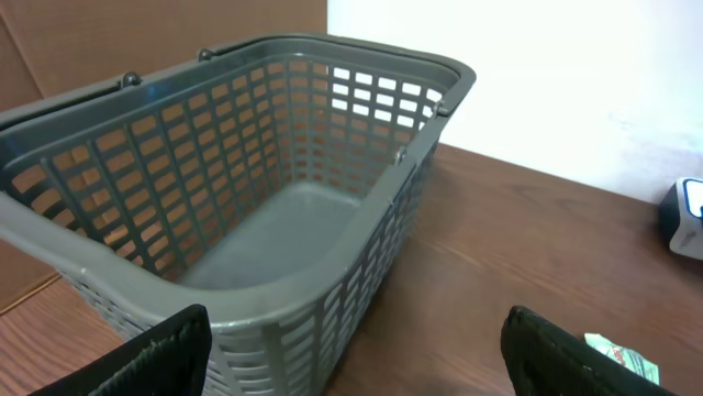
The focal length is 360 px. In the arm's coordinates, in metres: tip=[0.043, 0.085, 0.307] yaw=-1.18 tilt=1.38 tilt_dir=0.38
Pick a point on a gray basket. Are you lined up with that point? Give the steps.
Gray basket: pixel (233, 166)
Spot straight below the gripper: below the picture
Offset right in the picture ≈ -0.159 m
Offset up in the picture ≈ 0.370 m
Picture right, in the arm's axes = (cos(yaw), sin(yaw)) = (cos(-1.18), sin(-1.18)) = (0.381, -0.925)
Picture up, in the arm's axes = (-sin(yaw), cos(yaw)) = (0.925, 0.381)
Move = offset right × picture right + offset up × picture up = -0.159 × (0.381, -0.925) + 0.370 × (0.925, 0.381) = (0.282, 0.288) m
New position = tip + move = (0.043, 0.085) + (0.282, 0.288) = (0.325, 0.373) m
Length of the move = √(0.282² + 0.288²) = 0.403 m
Lined up (within 0.02 m)? 0.403 ≥ 0.02, so no
